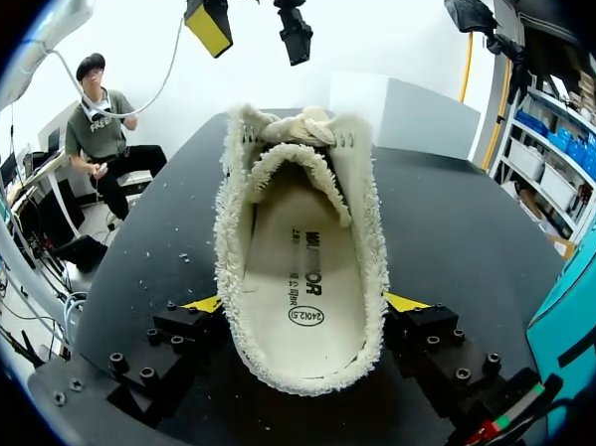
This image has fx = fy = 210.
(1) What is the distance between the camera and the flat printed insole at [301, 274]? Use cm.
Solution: 11.5 centimetres.
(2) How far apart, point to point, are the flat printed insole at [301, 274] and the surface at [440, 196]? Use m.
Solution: 0.237 metres.
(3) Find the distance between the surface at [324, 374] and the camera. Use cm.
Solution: 6.8 centimetres.
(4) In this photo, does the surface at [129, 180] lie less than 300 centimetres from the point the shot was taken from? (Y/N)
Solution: Y.
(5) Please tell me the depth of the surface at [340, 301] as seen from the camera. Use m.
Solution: 0.101 metres.
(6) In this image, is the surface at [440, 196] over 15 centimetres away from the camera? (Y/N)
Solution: Y.
